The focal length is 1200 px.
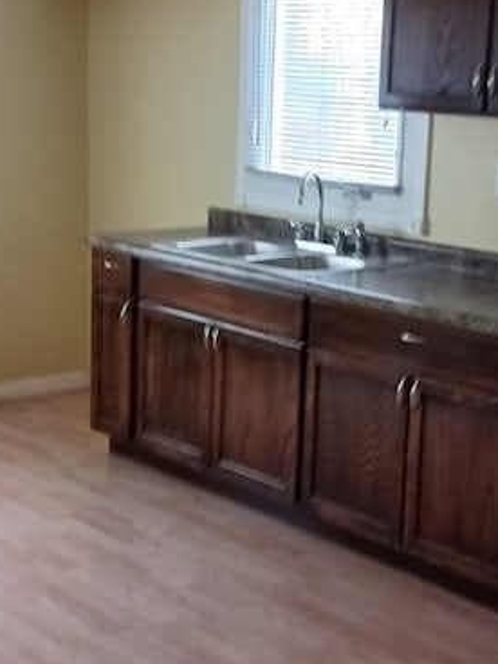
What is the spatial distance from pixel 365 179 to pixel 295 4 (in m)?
0.78

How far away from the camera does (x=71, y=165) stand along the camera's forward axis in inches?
226

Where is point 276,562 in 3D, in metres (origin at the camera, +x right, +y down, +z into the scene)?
(0.09, 0.73, 3.84)

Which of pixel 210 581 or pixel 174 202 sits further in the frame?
pixel 174 202

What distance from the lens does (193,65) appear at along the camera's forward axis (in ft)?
17.0

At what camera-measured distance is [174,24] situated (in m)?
5.24

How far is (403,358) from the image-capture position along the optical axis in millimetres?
3574

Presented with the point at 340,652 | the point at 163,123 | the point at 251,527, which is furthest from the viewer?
the point at 163,123

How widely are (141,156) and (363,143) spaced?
138 cm

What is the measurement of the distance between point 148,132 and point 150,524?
2036 millimetres

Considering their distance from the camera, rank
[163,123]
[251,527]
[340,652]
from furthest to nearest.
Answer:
[163,123]
[251,527]
[340,652]

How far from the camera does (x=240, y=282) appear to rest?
408cm

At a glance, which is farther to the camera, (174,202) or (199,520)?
(174,202)

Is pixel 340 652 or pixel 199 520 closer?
pixel 340 652

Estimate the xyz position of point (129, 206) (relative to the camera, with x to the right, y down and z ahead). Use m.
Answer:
(-0.55, -0.58, 5.63)

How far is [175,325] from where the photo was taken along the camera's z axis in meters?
4.39

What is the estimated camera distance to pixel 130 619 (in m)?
3.43

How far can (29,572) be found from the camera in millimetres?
3744

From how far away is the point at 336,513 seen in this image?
3.88 metres

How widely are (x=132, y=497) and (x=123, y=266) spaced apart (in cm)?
87

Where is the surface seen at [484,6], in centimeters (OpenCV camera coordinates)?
(71, -98, 357)

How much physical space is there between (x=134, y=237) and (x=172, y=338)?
47 centimetres

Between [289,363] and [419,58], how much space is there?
1.07m
